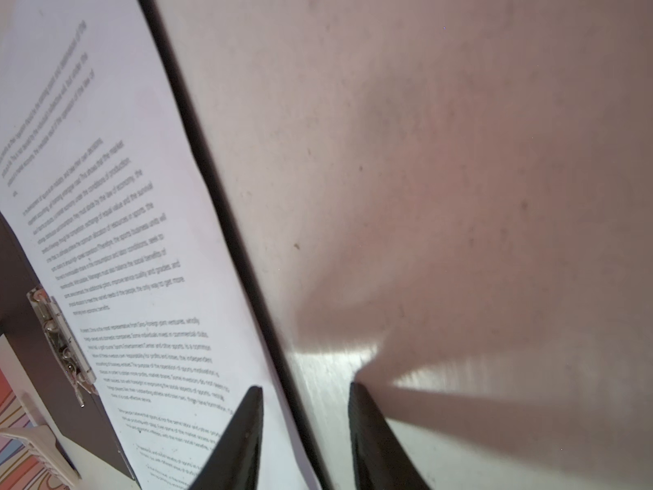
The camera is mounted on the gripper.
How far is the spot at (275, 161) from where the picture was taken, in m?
0.081 metres
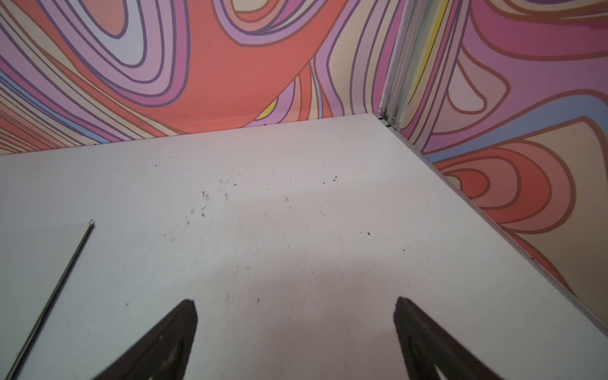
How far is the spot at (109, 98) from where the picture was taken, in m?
0.351 metres
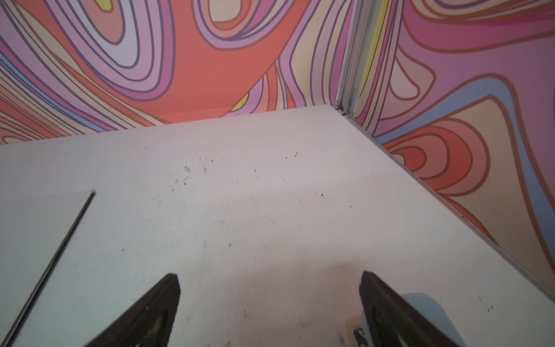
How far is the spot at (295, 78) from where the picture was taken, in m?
0.434 metres
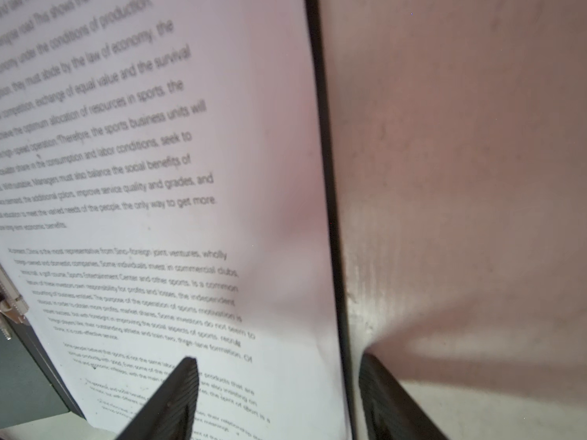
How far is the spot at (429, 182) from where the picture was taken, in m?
0.067 metres
